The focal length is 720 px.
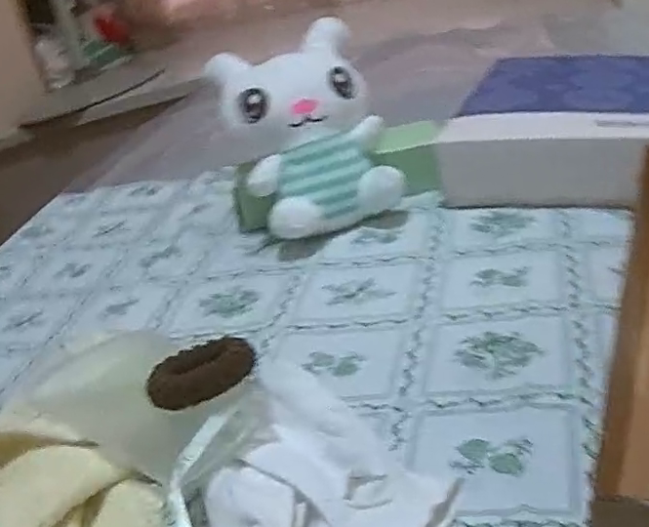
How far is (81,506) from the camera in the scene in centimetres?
31.3

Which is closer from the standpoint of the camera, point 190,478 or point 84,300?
point 190,478

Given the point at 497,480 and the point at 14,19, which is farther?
the point at 14,19

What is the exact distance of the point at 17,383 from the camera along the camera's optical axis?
51.2 centimetres

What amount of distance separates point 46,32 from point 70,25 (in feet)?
0.74

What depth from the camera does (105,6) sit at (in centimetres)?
215.6

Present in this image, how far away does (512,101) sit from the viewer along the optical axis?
0.63 metres

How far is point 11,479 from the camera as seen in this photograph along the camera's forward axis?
0.32 metres

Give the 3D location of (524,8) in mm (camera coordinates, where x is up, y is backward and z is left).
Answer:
(575, -1500, -425)

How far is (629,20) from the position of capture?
44.35 inches

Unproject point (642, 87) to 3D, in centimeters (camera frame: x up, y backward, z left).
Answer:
(17.3, -61.5, -28.5)

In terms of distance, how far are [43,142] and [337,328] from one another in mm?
1431

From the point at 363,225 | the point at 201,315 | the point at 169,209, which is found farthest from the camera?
the point at 169,209

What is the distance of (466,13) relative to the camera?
1567 millimetres

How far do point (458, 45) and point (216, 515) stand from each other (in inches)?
40.15

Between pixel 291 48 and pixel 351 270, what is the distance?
1.18 m

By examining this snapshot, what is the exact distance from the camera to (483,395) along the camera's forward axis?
1.253 feet

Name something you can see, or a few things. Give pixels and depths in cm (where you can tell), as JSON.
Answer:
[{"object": "white plush rabbit", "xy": [308, 138], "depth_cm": 58.5}, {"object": "brown hair ring", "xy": [203, 372]}, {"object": "yellow towel", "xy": [40, 518], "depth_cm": 29.4}, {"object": "blue-and-white box", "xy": [635, 138], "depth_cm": 50.9}, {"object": "white garment", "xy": [313, 518], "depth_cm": 28.3}]
